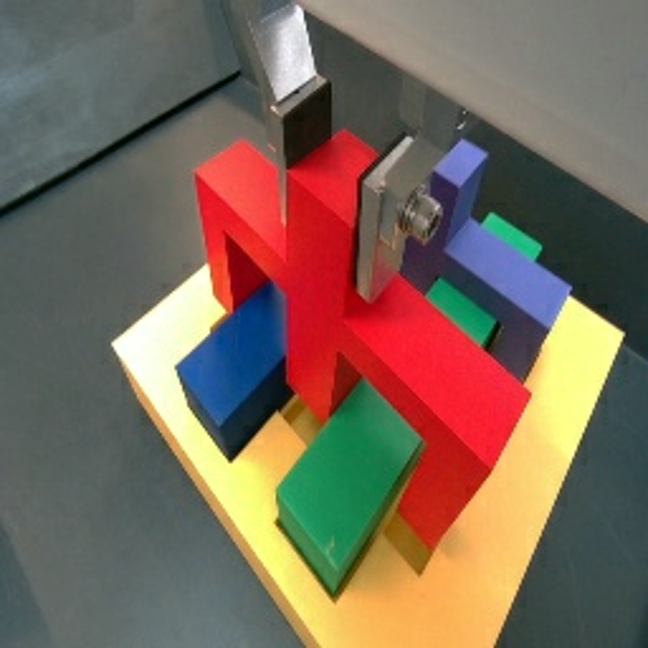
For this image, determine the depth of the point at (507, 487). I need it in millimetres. 203 millimetres.
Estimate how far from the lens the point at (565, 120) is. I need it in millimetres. 60 millimetres.
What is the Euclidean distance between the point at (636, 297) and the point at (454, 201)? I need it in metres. 0.198 metres.
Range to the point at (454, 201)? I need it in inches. 8.1 inches.
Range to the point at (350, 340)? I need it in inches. 5.8 inches.
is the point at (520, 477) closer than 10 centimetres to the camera No.
